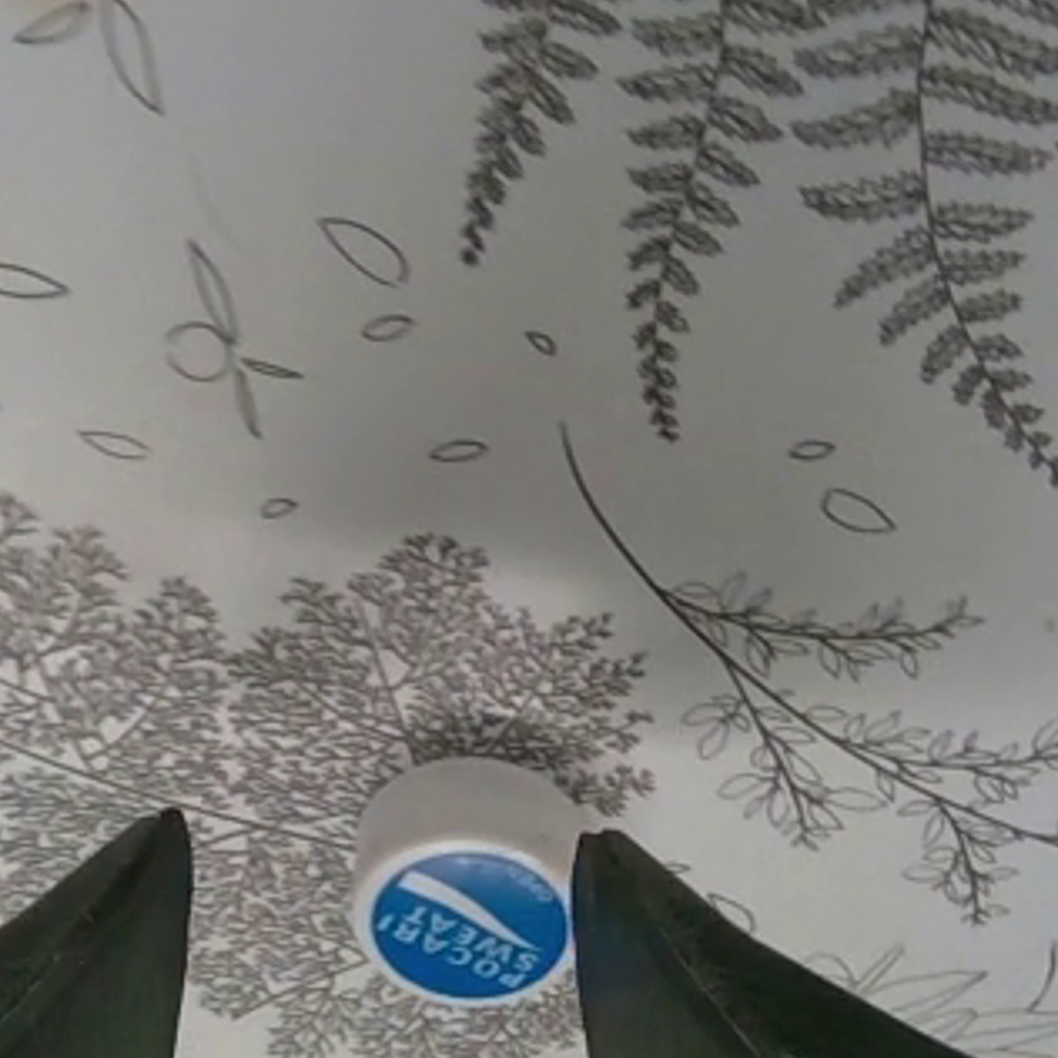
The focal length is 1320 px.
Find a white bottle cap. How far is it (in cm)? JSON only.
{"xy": [467, 838], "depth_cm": 15.3}
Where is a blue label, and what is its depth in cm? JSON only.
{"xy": [467, 922], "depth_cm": 15.8}
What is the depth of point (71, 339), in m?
0.140
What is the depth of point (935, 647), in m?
0.151
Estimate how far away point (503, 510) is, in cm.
14.7
